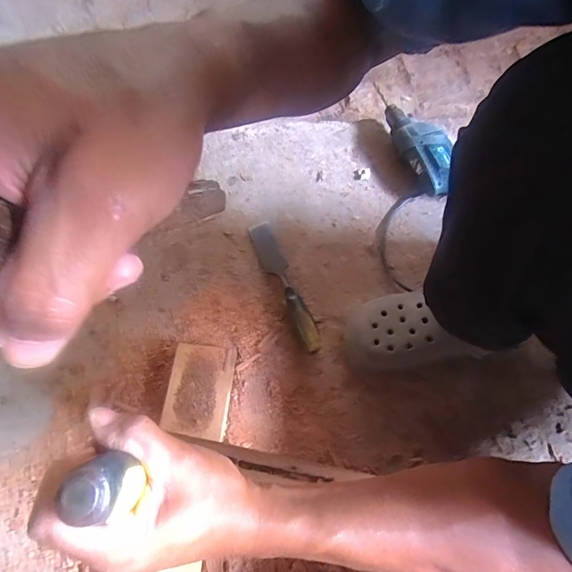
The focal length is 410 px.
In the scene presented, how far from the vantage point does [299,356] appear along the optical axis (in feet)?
1.946

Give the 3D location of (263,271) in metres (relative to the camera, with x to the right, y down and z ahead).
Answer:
(-0.035, -0.023, 0.650)

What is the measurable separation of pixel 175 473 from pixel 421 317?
0.419 metres

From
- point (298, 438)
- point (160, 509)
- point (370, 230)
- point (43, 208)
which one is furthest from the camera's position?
point (370, 230)

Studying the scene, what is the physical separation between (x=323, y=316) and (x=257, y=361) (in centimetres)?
12.2

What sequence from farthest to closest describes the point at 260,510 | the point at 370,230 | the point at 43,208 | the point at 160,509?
1. the point at 370,230
2. the point at 260,510
3. the point at 160,509
4. the point at 43,208

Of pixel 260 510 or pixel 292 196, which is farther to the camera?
pixel 292 196

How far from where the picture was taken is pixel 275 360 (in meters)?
0.588

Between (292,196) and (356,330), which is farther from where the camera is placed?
(292,196)

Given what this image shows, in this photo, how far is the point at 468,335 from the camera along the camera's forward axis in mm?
501

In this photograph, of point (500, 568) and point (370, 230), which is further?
point (370, 230)

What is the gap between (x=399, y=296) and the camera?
591 millimetres

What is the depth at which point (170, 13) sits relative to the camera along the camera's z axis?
110.7cm

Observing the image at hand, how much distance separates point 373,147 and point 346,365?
0.425 metres

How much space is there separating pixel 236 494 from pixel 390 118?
2.301ft

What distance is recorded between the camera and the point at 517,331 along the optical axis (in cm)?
51.4

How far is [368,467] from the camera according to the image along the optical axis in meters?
0.535

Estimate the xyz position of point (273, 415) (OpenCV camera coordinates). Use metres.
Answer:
(-0.017, 0.178, 0.558)

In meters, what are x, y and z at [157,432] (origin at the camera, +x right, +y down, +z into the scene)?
(-0.074, 0.084, 0.234)

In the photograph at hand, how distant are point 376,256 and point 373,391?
22.3cm

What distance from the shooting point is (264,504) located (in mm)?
258

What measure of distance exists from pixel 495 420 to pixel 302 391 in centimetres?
27.0

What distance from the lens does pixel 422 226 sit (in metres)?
0.700
